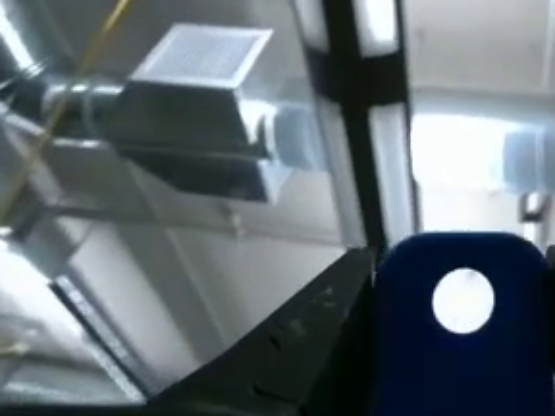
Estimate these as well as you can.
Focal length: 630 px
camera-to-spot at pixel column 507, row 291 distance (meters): 0.09
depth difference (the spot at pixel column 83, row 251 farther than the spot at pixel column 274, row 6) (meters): 1.91
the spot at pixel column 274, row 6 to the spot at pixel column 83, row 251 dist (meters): 2.43
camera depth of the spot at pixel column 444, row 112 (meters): 1.82
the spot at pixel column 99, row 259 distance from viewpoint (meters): 4.15
